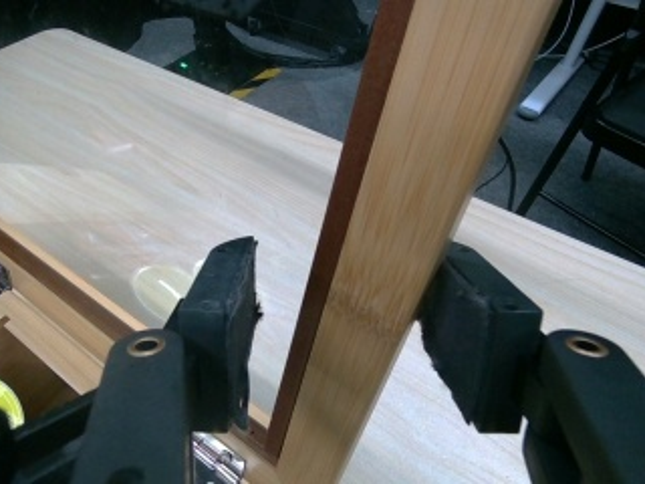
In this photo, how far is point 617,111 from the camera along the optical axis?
0.82 meters

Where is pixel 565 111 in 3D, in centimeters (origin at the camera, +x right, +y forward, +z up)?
(83.3, 154.4, 44.8)

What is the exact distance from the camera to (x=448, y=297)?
83 mm

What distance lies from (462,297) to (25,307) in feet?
0.61

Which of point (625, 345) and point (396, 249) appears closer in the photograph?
point (396, 249)

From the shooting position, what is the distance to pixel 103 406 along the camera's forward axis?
0.05m

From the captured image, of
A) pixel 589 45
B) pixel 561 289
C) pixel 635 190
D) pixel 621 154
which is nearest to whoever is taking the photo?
pixel 561 289

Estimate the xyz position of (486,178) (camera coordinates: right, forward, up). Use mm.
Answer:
(485, 1325, 189)

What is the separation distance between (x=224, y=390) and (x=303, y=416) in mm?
47

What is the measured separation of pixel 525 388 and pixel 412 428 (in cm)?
17.5

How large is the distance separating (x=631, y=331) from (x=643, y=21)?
2.362 ft

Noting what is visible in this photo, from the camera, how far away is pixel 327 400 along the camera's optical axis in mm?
104

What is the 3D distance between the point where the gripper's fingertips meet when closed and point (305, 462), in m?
0.06

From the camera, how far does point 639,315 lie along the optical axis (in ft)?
0.92

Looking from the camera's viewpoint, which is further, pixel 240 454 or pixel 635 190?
pixel 635 190

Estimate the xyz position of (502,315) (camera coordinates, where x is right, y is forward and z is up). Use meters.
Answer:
(0.028, 0.070, -0.012)

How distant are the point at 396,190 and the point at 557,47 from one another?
2009mm

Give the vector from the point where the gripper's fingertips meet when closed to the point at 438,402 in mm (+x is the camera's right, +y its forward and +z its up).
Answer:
(60, 128, -81)

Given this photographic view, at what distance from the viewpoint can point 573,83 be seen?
1.66m

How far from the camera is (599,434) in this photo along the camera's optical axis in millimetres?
52

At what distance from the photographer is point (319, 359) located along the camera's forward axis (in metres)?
0.10

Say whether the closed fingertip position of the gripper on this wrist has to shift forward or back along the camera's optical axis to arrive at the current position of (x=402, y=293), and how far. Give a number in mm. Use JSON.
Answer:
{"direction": "back", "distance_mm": 28}

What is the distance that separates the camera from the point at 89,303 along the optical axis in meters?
0.18

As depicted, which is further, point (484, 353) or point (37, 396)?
point (37, 396)

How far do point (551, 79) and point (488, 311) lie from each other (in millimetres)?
1830

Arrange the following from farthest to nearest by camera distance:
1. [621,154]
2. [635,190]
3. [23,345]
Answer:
[635,190]
[621,154]
[23,345]

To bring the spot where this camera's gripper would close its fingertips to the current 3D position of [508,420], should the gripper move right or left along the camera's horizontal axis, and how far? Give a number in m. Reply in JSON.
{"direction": "right", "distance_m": 0.029}
